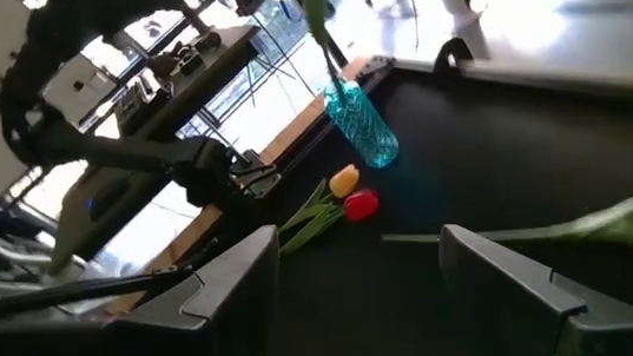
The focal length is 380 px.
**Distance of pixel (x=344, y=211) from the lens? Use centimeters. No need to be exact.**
50 centimeters, roughly.

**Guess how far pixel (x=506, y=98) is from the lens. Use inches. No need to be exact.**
Somewhere near 19 inches.

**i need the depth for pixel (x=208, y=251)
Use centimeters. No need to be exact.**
63 centimeters from the camera.

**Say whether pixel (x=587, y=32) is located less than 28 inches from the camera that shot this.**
No

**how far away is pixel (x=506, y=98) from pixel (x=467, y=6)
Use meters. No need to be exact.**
About 2.22 meters.

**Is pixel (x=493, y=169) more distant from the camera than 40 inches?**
No

